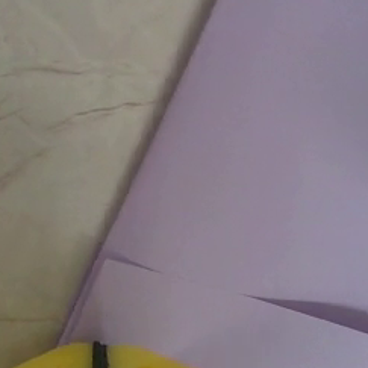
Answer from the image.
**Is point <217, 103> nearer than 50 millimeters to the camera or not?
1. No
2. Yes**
1.

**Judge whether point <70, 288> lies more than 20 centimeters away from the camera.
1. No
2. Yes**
1.

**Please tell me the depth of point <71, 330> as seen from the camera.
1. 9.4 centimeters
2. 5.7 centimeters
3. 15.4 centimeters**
1.

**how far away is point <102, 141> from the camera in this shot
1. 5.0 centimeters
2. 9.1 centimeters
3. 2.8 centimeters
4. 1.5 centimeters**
2.

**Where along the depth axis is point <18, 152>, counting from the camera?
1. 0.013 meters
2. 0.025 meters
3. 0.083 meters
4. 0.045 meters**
3.

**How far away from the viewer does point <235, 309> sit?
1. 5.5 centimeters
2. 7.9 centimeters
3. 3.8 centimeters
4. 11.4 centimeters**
4.

